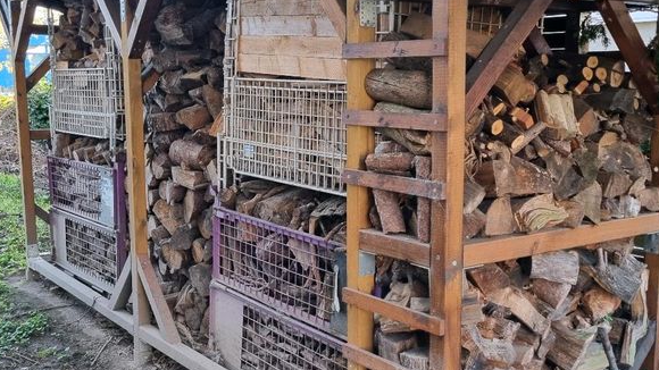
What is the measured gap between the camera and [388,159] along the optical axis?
2.75 metres

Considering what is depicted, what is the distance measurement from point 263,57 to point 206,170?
118 cm

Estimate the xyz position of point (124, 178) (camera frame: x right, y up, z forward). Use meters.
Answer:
(-1.50, 0.04, 5.33)

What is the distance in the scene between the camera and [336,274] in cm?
331

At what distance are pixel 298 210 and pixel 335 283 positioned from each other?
0.53 m

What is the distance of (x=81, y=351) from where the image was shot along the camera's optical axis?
527 cm

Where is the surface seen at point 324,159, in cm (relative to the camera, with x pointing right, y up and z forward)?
(-2, 12, 345)

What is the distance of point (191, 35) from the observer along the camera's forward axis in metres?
4.88

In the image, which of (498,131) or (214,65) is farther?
(214,65)

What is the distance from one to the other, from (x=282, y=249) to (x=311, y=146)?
60 cm

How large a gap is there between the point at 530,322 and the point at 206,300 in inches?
97.3

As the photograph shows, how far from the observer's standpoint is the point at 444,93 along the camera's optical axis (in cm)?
249

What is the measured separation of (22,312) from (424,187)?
4.63 m

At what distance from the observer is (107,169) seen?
215 inches

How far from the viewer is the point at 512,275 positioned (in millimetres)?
3108

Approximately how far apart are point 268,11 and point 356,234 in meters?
1.46

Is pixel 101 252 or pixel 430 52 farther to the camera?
pixel 101 252

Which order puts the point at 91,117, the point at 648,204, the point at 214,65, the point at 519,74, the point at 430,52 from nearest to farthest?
1. the point at 430,52
2. the point at 519,74
3. the point at 648,204
4. the point at 214,65
5. the point at 91,117

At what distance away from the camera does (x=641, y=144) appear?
12.1ft

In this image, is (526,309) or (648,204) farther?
(648,204)

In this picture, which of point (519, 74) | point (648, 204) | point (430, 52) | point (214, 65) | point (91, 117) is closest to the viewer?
point (430, 52)

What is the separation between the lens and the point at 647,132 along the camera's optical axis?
3544mm

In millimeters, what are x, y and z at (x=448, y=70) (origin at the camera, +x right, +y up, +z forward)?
(415, 397, 2474)
